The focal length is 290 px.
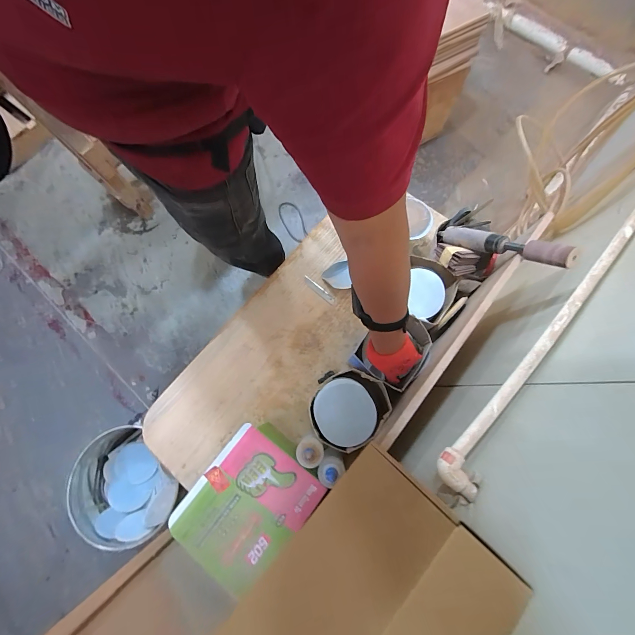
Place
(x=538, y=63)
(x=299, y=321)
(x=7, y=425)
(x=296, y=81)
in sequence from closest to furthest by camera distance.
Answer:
(x=296, y=81), (x=299, y=321), (x=7, y=425), (x=538, y=63)

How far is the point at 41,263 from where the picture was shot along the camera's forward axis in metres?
1.332

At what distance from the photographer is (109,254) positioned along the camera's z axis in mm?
1337

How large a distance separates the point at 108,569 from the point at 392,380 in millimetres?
1294

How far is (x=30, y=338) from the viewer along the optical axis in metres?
1.251

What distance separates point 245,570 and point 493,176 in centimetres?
172.2

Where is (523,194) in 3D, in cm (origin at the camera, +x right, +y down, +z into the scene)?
(88.0, -52.4, 125.2)

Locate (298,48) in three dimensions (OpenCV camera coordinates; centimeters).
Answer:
(-1.5, -20.4, 22.2)

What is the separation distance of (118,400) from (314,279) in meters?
0.987

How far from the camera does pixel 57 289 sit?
129.5 centimetres

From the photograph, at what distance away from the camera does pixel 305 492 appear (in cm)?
56.7

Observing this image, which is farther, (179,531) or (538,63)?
(538,63)

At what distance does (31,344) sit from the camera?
1.244 meters

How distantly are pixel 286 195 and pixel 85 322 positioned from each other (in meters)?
1.052

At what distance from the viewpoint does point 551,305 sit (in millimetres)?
592

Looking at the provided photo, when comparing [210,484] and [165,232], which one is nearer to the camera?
[210,484]

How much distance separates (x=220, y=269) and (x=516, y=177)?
4.457 feet

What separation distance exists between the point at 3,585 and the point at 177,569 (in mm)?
1090

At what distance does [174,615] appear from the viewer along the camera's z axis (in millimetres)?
499

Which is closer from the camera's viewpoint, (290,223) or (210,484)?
(210,484)

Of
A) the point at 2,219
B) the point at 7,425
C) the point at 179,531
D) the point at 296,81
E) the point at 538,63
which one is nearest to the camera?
the point at 296,81

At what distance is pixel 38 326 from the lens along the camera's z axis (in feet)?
4.139

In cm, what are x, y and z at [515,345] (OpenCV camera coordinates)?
(43.7, 6.1, 64.8)
